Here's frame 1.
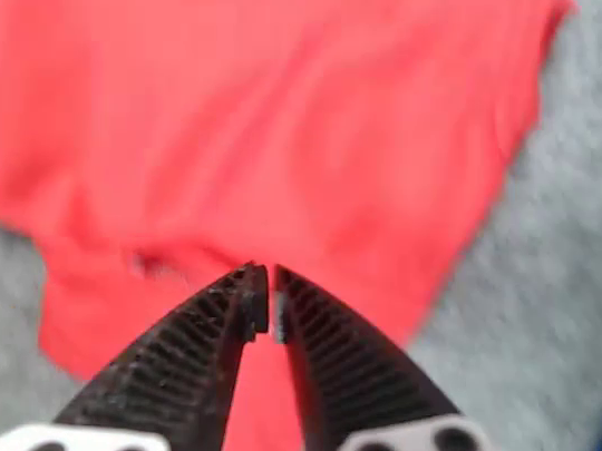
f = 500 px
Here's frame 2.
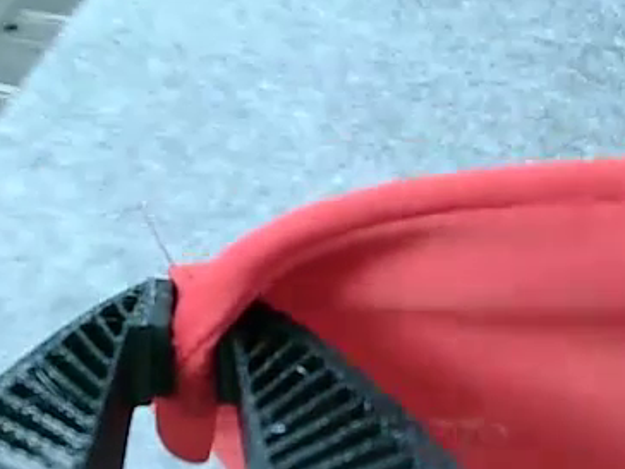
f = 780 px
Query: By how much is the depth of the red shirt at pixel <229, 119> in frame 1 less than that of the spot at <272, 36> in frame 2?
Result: 33.9 centimetres
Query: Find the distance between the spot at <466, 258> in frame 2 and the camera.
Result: 13.6 centimetres
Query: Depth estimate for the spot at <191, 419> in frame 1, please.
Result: 8.4 centimetres
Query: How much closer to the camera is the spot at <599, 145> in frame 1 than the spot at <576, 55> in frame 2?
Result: 25.8 centimetres
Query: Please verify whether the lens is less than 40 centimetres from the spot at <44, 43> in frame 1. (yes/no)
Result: yes
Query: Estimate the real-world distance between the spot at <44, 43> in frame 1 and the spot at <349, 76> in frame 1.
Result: 11.2 centimetres
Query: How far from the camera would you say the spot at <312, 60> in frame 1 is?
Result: 18.5 centimetres
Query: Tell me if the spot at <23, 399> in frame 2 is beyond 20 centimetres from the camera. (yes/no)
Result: no
